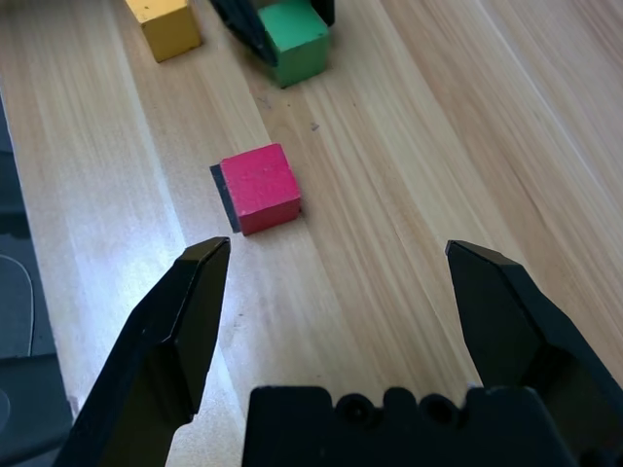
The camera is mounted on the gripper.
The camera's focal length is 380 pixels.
Distance from camera: which is greater, the spot at (x=52, y=26) or the spot at (x=65, y=264)? Farther: the spot at (x=52, y=26)
depth of the spot at (x=332, y=53)
Use millimetres. That's 314 millimeters.
Tell me the distance between the camera and the spot at (x=452, y=319). Use millimetres. The spot at (x=452, y=319) sits about 245 millimeters away.
need distance the spot at (x=594, y=145) to the spot at (x=52, y=26)
Use millimetres. About 426 millimeters apart.
Depth to the spot at (x=594, y=145), please. Use millimetres. Somewhere near 287 millimeters.
The spot at (x=66, y=151) vs the spot at (x=339, y=32), which is nearer the lens? The spot at (x=66, y=151).
